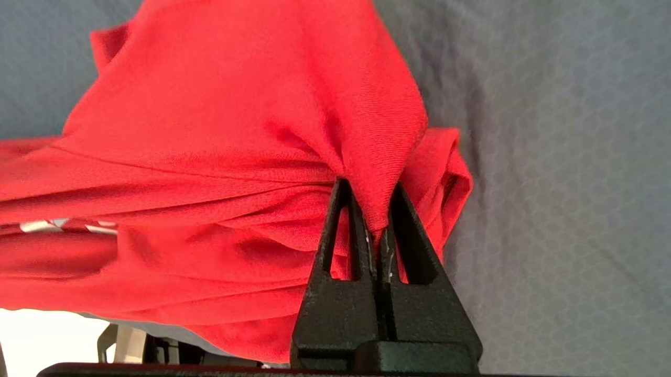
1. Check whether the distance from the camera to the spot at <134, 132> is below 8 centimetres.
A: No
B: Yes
A
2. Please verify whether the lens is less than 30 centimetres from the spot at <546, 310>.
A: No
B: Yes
B
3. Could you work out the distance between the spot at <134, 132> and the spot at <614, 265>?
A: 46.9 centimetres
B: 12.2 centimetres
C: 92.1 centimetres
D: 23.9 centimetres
D
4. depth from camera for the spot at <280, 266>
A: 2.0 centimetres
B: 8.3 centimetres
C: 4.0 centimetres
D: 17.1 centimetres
D
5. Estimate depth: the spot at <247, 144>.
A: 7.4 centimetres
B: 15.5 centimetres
B
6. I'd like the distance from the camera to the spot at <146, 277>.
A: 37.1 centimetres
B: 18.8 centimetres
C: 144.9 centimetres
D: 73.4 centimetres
B
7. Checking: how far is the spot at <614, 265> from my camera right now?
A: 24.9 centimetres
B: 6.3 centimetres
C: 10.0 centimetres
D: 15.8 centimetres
D
